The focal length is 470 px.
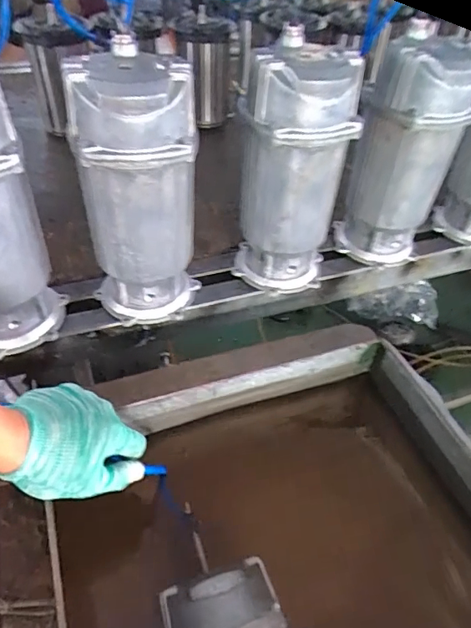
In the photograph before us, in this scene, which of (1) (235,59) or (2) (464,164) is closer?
(2) (464,164)

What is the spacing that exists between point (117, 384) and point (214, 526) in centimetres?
20.7

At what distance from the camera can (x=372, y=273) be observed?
0.728 metres

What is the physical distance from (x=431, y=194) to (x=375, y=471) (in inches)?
15.30

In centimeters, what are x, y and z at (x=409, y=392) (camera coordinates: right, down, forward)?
(21.6, 9.7, 57.8)

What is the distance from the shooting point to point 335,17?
1.060m

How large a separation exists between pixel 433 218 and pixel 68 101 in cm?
66.3

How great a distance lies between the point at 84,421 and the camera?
1.415 ft

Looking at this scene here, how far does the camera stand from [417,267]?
30.70 inches

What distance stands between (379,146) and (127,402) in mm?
461

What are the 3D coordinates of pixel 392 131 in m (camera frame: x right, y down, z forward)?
(0.198, -0.231, 0.590)

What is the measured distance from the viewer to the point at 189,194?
51.6 centimetres

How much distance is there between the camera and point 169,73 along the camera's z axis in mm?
446

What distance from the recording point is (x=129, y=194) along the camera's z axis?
0.484 metres

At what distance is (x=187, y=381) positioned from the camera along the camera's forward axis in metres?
0.561

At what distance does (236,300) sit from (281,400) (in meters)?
0.155

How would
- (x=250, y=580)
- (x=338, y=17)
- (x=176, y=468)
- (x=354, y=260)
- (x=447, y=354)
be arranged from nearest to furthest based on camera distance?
(x=250, y=580) → (x=176, y=468) → (x=354, y=260) → (x=338, y=17) → (x=447, y=354)

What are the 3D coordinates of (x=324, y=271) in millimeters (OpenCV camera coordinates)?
(138, -65, 723)

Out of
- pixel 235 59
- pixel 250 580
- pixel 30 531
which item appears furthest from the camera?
pixel 235 59

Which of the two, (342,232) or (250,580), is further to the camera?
(342,232)

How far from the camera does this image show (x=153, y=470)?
508 millimetres

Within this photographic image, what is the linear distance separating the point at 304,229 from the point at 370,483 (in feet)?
1.070

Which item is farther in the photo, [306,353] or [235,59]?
[235,59]
